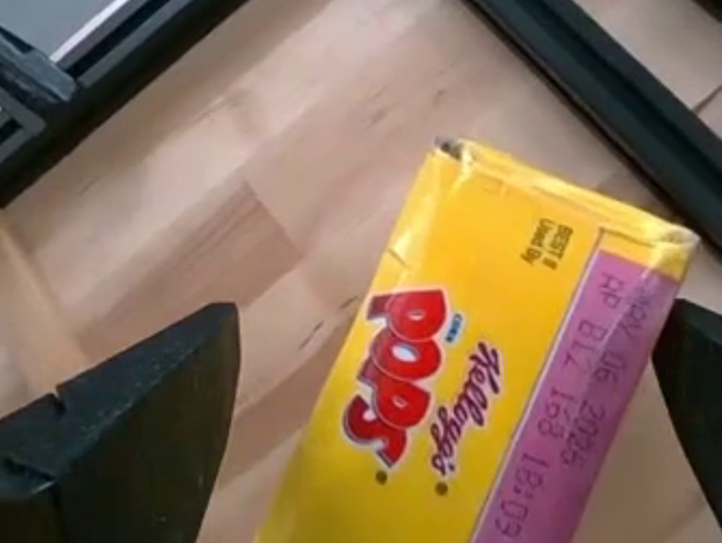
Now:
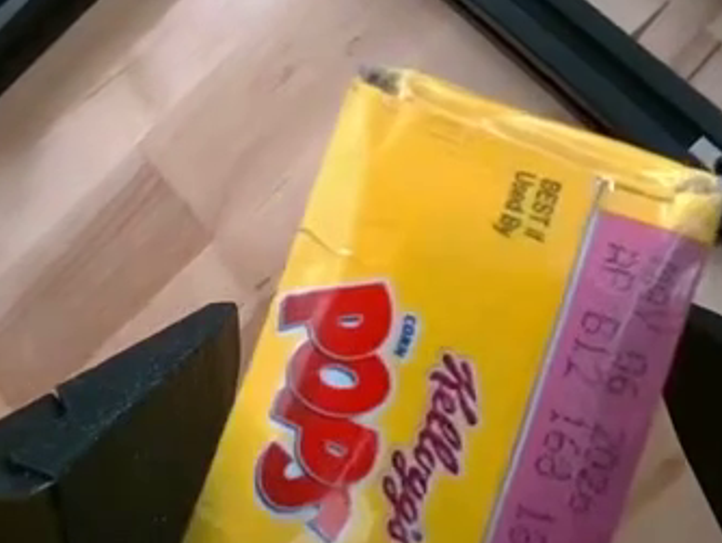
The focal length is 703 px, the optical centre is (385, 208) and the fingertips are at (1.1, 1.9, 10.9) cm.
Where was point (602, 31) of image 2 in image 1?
[665, 103]
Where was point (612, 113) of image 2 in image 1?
[669, 177]
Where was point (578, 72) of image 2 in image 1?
[640, 138]
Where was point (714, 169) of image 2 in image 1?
out of view
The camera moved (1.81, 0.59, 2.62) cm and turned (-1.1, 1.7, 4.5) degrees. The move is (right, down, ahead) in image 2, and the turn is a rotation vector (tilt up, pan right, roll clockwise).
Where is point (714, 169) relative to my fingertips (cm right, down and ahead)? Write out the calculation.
Same point in image 1: out of view, so can't triangulate
Estimated depth ~ 17.1 cm
Right of the camera = (x - centre x) * depth / focal length = (714 - 385) * 17.1 / 703 = 8.0 cm
Down from the camera = (y - centre y) * depth / focal length = (169 - 208) * 17.1 / 703 = -0.9 cm
Offset = (right, down, depth) - fingertips = (8.0, -0.9, 17.1) - (1.1, 1.9, 10.9) = (6.9, -2.8, 6.2) cm
Would the fingertips close on that exact spot? no
